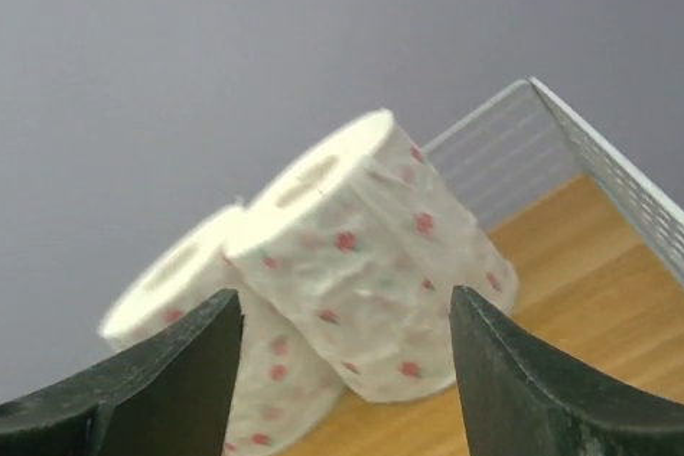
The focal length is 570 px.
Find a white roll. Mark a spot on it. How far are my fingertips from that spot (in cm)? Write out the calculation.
Where the fingertips would meet: pixel (344, 301), depth ≈ 14.9 cm
White roll: pixel (358, 241), depth ≈ 25.9 cm
Ahead = object depth − fingertip depth = 25.9 − 14.9 = 11.0 cm
Right of the fingertips ≈ 0.2 cm
Down from the fingertips ≈ -1.3 cm
Distance = √(ahead² + right² + down²) = √(11.0² + 0.2² + (-1.3)²) = 11.1 cm
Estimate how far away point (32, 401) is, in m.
0.08
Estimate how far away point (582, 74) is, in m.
0.46
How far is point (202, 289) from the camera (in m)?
0.29
